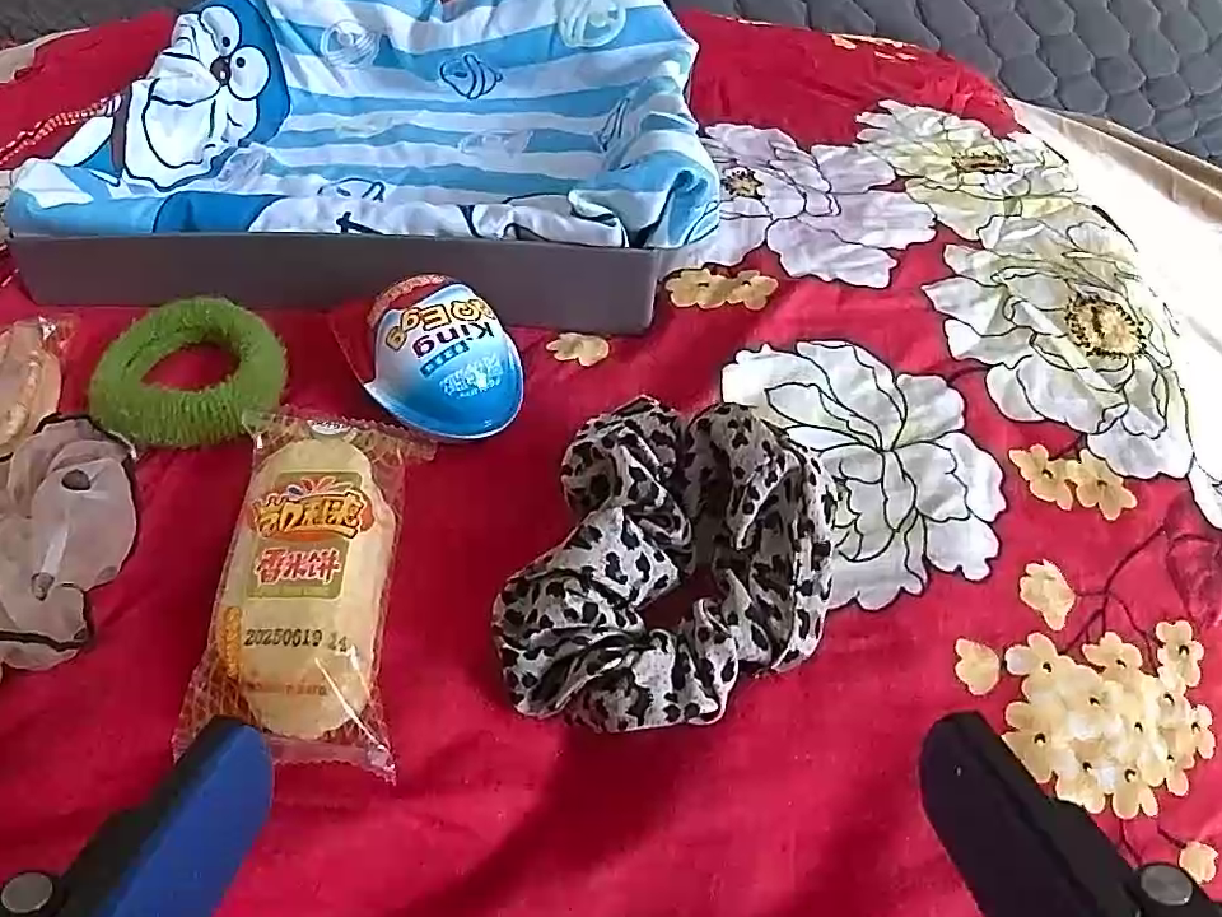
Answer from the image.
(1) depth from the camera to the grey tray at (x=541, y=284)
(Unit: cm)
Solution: 27.7 centimetres
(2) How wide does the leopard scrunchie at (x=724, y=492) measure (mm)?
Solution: 72 millimetres
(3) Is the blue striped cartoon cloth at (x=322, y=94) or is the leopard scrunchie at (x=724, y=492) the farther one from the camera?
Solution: the blue striped cartoon cloth
